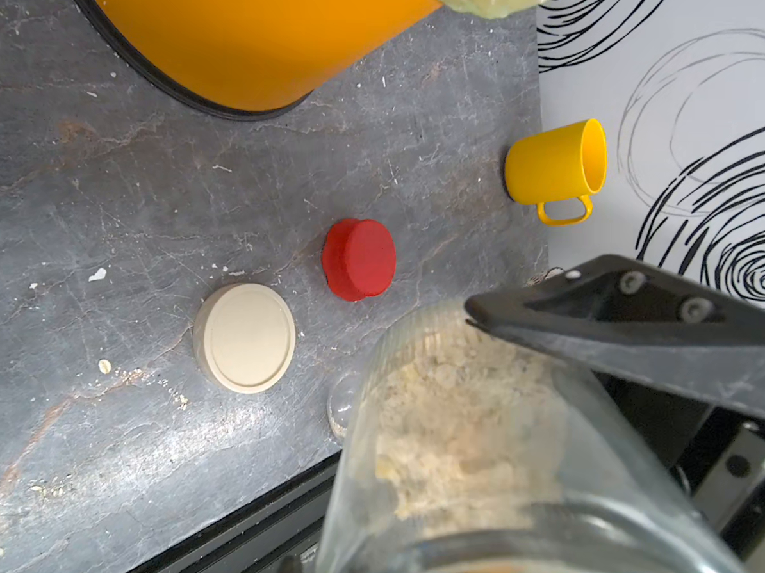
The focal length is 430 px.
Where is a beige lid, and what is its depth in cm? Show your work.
Location: (242, 326)
Edges: (194, 338), (295, 338)
Apparent span = 295 - 194 = 101 px
Physical span ≈ 8.1 cm
Depth = focal length · physical span / apparent span = 430 · 8.1 / 101 = 34.5 cm
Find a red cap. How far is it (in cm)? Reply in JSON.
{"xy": [357, 254], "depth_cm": 37.5}
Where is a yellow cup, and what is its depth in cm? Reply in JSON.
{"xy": [558, 161], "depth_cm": 51.2}
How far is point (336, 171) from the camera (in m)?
0.395
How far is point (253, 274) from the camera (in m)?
0.346
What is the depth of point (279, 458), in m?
0.369
